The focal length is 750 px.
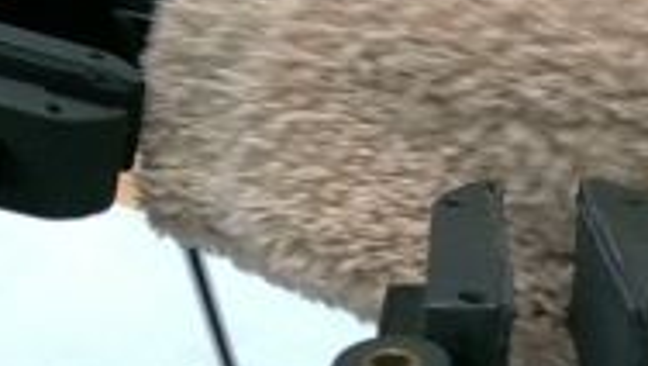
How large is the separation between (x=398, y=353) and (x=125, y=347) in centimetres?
44.8

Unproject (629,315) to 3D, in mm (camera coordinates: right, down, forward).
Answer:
(30, 13, 70)

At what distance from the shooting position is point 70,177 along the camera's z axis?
151 mm

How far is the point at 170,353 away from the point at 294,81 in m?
0.364

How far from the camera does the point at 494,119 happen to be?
12.6 cm

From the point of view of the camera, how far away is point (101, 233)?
2.002ft

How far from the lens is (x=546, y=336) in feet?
0.318

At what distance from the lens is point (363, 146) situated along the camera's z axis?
13.9 cm

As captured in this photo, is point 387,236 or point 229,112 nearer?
point 387,236

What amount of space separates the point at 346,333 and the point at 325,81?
339mm

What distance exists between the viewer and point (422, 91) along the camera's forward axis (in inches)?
5.25

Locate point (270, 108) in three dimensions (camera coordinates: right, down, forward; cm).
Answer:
(-1.0, -1.4, 14.9)

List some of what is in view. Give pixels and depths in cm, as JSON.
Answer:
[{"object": "cloth", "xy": [484, 105], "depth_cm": 12.7}]

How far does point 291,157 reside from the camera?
5.77 inches

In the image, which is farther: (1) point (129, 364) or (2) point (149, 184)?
(1) point (129, 364)

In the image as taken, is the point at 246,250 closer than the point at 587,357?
No

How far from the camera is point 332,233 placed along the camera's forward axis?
0.453 feet
